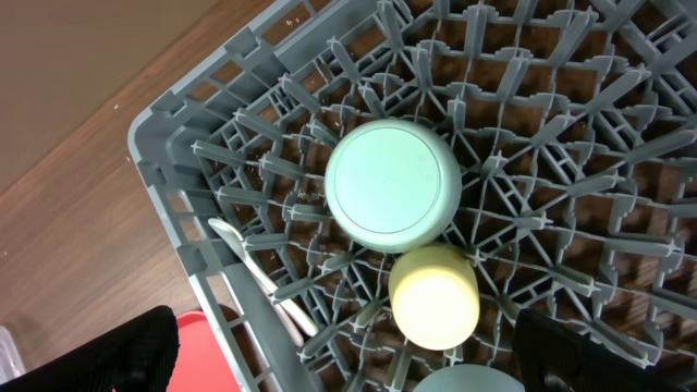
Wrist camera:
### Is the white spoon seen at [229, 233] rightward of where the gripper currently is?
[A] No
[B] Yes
A

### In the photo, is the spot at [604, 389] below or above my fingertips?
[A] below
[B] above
A

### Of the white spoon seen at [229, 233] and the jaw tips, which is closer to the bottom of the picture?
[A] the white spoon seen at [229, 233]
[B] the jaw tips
B

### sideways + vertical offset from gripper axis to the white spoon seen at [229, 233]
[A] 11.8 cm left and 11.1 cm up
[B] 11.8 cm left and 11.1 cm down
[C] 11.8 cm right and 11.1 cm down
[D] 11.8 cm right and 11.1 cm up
B

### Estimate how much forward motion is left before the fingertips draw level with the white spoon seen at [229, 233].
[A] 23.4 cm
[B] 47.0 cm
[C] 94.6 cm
A

